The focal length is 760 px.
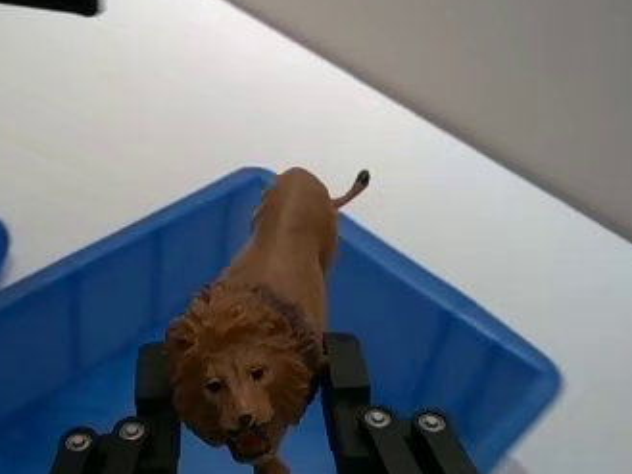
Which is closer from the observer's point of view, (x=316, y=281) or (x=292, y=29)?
(x=316, y=281)

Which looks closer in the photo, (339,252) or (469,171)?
(339,252)

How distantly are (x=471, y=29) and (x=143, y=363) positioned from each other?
17.66 inches

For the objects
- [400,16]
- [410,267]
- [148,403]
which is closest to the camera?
[148,403]

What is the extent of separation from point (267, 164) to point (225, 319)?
0.36 m

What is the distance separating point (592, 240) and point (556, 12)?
15.0 centimetres

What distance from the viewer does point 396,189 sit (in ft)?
1.69

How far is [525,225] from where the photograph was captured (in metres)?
0.51

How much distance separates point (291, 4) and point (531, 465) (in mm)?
429

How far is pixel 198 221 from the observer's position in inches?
14.28

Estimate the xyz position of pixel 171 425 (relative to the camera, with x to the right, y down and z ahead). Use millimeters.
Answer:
(-29, 38, 152)

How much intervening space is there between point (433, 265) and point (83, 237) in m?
0.21

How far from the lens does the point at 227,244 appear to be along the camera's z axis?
395mm

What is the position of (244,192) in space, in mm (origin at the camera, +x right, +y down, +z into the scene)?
(-36, -23, 382)

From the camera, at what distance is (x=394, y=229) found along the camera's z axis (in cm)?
48.4

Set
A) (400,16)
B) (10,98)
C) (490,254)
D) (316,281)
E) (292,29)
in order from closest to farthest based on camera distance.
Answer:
1. (316,281)
2. (490,254)
3. (10,98)
4. (400,16)
5. (292,29)

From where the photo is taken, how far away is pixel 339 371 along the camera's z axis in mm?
164

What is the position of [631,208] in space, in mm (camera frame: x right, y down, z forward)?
(205, -20, 520)

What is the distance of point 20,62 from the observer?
0.55 meters

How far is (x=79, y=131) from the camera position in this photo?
0.50 metres

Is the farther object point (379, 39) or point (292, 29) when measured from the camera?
point (292, 29)

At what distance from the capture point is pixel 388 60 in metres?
0.60

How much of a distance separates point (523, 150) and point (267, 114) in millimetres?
184
